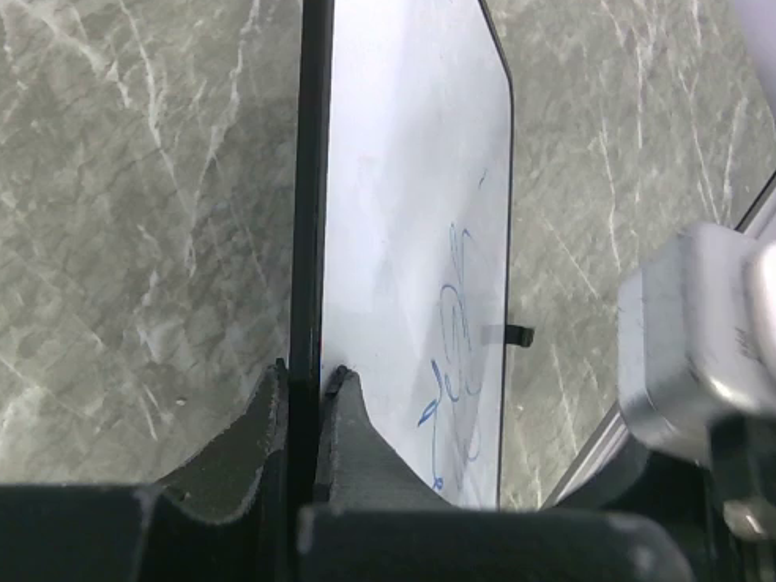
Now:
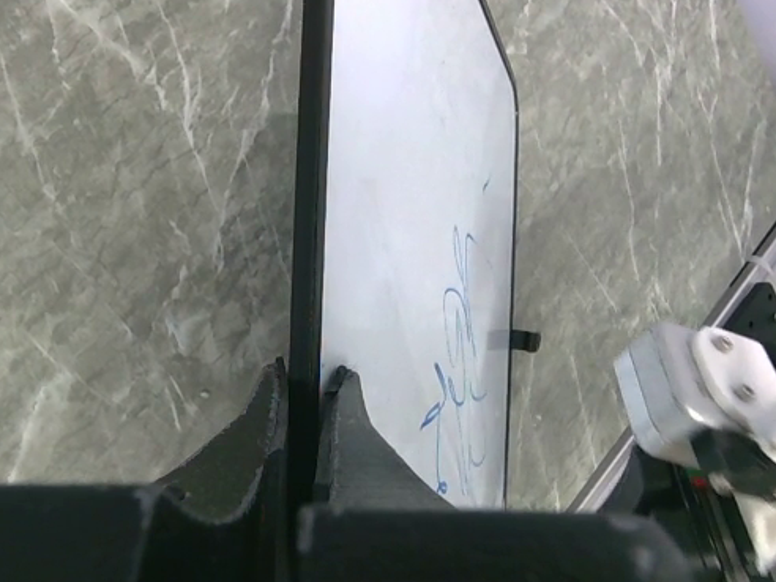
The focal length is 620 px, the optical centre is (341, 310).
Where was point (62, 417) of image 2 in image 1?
[32, 433]
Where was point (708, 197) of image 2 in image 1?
[689, 179]
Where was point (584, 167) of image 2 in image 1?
[565, 153]
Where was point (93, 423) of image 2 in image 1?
[66, 437]
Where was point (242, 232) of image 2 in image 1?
[214, 234]
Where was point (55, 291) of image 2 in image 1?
[20, 303]
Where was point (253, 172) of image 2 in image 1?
[223, 170]
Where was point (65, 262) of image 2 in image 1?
[29, 273]
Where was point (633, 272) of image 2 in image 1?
[613, 257]
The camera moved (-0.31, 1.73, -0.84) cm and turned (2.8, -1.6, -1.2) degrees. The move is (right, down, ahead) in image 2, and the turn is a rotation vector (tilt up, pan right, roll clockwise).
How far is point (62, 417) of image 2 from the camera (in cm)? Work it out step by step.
In image 1: (32, 433)
Lens distortion: small
Without the rotation = (32, 433) rotated by (-2.8, 1.6, 1.2) degrees = (47, 457)
Disparity in y = 457 - 417 = 40 px
Pixels from centre = 457 - 310 = 147 px
Depth = (focal length · move down - pixels from centre · move ahead) / disparity = (620 · 1.73 - 147 · (-0.84)) / 40 = (1072.6 - (-123.48)) / 40 = 1196.08 / 40 = 29.9 cm
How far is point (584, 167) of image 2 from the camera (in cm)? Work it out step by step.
In image 1: (565, 153)
Lens distortion: small
Without the rotation = (565, 153) rotated by (-2.8, 1.6, 1.2) degrees = (585, 188)
Disparity in y = 188 - 167 = 21 px
Pixels from centre = 188 - 310 = -122 px
Depth = (focal length · move down - pixels from centre · move ahead) / disparity = (620 · 1.73 - (-122) · (-0.84)) / 21 = (1072.6 - 102.48) / 21 = 970.12 / 21 = 46.2 cm
